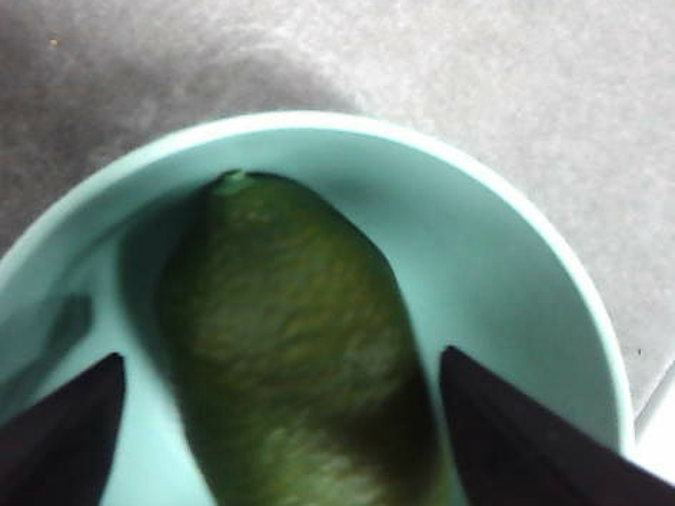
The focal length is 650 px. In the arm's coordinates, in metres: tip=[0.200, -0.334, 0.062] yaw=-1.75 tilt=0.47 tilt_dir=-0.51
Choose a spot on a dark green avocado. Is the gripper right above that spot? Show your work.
Dark green avocado: pixel (296, 353)
Going straight down, the gripper lands at: (290, 368)
Offset right in the picture: about -0.002 m
Offset up in the picture: about 0.005 m
Picture right, in the arm's axes = (cos(yaw), sin(yaw)) = (cos(-1.75), sin(-1.75)) = (-0.178, -0.984)
Picture up, in the arm's axes = (-sin(yaw), cos(yaw)) = (0.984, -0.178)
Move = offset right * picture right + offset up * picture up = -0.002 * (-0.178, -0.984) + 0.005 * (0.984, -0.178) = (0.005, 0.001) m
Target = tip + move = (0.200, -0.334) + (0.005, 0.001) = (0.205, -0.333) m
Length of the move = sqrt(0.005^2 + 0.001^2) = 0.005 m
Lined up (within 0.02 m)? 0.005 < 0.02, so yes
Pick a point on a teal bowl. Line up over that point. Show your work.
Teal bowl: pixel (511, 255)
Going straight down, the gripper lands at: (290, 368)
Offset right in the picture: about 0.043 m
Offset up in the picture: about 0.022 m
Picture right, in the arm's axes = (cos(yaw), sin(yaw)) = (cos(-1.75), sin(-1.75)) = (-0.178, -0.984)
Picture up, in the arm's axes = (-sin(yaw), cos(yaw)) = (0.984, -0.178)
Move = offset right * picture right + offset up * picture up = 0.043 * (-0.178, -0.984) + 0.022 * (0.984, -0.178) = (0.014, -0.046) m
Target = tip + move = (0.200, -0.334) + (0.014, -0.046) = (0.214, -0.380) m
Length of the move = sqrt(0.014^2 + (-0.046)^2) = 0.048 m
Already lined up (within 0.02 m)? 0.048 >= 0.02, so no
